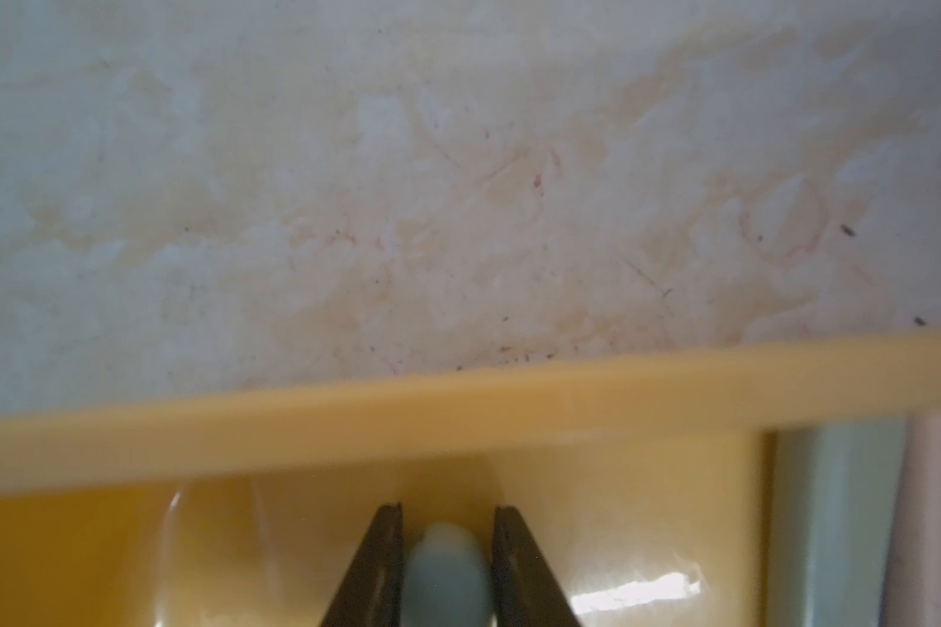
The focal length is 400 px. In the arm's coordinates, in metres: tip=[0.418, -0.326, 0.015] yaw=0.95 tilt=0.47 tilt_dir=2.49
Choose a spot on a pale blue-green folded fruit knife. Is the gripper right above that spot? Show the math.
Pale blue-green folded fruit knife: at (447, 581)
Where the gripper would land: (429, 507)
Offset right in the image ≈ 0.003 m
Offset up in the image ≈ -0.005 m
Image right, in the arm's axes = (cos(yaw), sin(yaw)) = (cos(0.95), sin(0.95)) = (0.582, 0.813)
Image up, in the arm's axes = (-sin(yaw), cos(yaw)) = (-0.813, 0.582)
Move = offset right × image right + offset up × image up = 0.003 × (0.582, 0.813) + (-0.005) × (-0.813, 0.582) = (0.006, 0.000) m
Goal = tip + move = (0.418, -0.326) + (0.006, 0.000) = (0.424, -0.326) m
Length of the move = √(0.006² + 0.000²) = 0.006 m
Lined up (within 0.02 m)? 0.006 < 0.02, so yes
